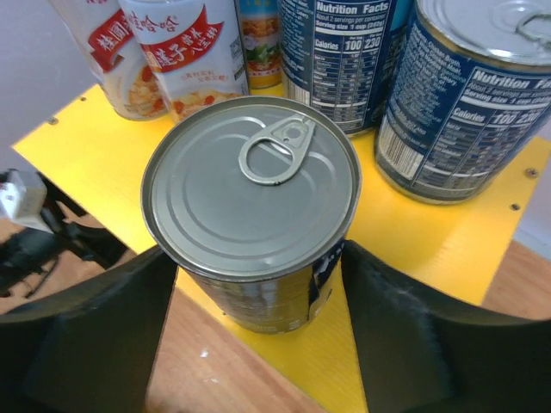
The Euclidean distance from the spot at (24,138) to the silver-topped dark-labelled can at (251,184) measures 264 mm.
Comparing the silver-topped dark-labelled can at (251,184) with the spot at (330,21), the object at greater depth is the spot at (330,21).
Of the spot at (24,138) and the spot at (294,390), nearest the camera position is the spot at (24,138).
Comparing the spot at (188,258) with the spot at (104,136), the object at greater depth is the spot at (104,136).
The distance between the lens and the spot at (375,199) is 228 mm.
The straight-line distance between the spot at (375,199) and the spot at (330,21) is 114 mm.
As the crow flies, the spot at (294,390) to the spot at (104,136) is 418 mm.
